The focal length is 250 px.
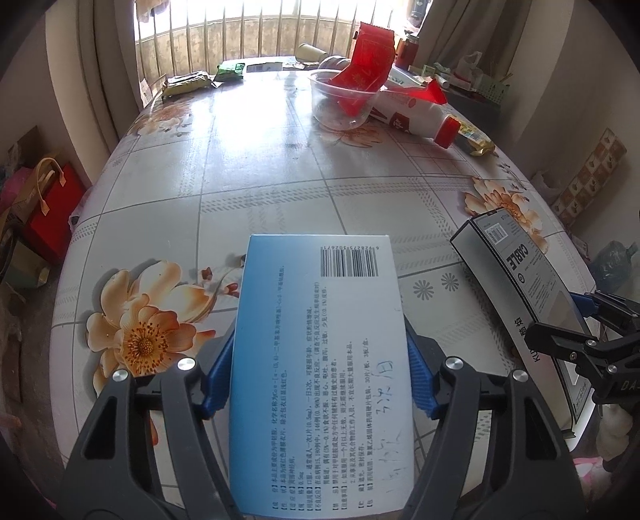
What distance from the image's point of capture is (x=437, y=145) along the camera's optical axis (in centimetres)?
26.7

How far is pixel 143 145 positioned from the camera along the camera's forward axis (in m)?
0.207

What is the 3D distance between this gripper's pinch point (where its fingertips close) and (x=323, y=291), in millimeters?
34

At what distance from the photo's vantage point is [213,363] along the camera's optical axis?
7.8cm

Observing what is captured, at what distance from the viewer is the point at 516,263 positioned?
133mm

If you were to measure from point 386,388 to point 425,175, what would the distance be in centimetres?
20.8

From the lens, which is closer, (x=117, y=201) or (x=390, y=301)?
(x=390, y=301)

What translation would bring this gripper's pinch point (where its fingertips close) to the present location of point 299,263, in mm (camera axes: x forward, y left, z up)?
(-21, 10, 31)

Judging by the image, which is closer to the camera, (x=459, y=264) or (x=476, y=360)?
(x=476, y=360)

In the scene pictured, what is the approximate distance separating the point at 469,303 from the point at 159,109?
456 millimetres

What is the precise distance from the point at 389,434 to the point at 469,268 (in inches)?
5.11

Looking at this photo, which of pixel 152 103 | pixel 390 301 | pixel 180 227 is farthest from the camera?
pixel 152 103

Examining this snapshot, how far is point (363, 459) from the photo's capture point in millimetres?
62

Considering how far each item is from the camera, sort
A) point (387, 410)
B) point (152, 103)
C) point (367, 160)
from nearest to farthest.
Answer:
point (387, 410)
point (367, 160)
point (152, 103)

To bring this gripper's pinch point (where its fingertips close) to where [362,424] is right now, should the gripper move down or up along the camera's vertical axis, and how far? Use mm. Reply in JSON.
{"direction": "down", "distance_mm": 25}

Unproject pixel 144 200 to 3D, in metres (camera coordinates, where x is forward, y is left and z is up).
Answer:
(0.163, 0.148, 0.046)

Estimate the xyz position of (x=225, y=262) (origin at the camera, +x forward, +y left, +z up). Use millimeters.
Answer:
(144, 59, -4)

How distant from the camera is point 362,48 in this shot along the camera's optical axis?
0.187 m

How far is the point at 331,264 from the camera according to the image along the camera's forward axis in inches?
4.34

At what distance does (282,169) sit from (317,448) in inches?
7.71

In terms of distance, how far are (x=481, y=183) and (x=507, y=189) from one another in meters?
0.051

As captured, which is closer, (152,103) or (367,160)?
(367,160)

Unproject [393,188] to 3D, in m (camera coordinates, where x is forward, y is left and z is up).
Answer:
(0.202, -0.062, 0.058)

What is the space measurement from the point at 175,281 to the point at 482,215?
0.703 ft

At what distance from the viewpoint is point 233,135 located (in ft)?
0.737

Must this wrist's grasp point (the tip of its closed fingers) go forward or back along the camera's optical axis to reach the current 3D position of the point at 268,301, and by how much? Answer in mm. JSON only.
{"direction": "back", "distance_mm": 31}

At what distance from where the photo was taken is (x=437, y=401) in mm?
62
